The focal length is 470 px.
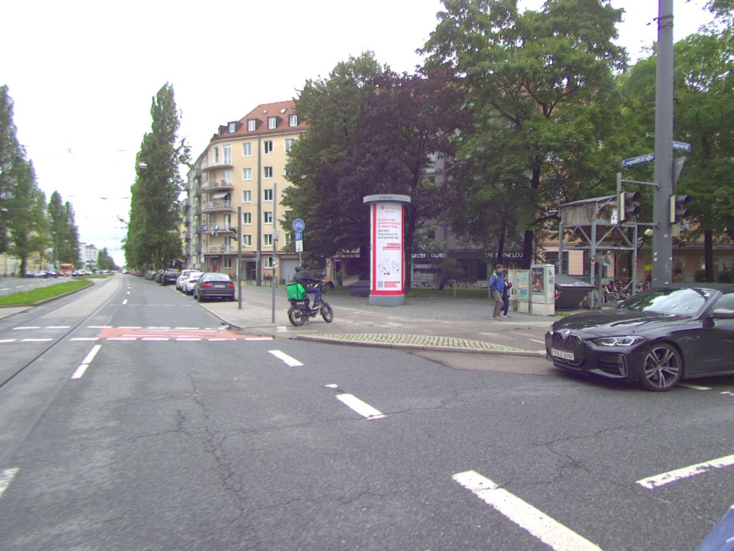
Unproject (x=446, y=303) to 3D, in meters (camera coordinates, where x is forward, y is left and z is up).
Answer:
(19.58, -3.30, -1.10)

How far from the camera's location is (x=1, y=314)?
1445 cm

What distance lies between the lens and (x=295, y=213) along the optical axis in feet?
85.1

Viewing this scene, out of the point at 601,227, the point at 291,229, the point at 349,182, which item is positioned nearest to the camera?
the point at 601,227

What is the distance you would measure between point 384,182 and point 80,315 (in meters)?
15.0

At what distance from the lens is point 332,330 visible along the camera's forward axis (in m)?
12.0

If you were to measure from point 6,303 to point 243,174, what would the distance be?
43.9 m

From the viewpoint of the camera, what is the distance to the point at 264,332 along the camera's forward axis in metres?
11.7

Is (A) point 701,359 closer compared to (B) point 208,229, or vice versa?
(A) point 701,359

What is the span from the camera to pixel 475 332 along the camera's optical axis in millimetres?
11394

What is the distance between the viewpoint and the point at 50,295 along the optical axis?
2214cm

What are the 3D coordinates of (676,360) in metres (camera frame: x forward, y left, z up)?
(6.36, -4.18, -1.11)

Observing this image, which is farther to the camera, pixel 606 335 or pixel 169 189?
pixel 169 189

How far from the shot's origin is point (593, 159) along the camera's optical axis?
779 inches

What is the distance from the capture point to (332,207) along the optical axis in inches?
1040

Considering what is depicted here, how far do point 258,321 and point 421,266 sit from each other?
39.3 meters

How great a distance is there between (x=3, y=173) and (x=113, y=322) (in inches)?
3066

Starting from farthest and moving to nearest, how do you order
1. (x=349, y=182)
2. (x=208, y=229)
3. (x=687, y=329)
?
(x=208, y=229)
(x=349, y=182)
(x=687, y=329)

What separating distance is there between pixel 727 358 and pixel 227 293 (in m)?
20.0

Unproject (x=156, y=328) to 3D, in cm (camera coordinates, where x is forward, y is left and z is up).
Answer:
(1204, 538, -129)

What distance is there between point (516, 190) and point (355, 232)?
8.32m

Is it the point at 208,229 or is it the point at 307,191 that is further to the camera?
the point at 208,229

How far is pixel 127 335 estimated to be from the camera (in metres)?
10.3
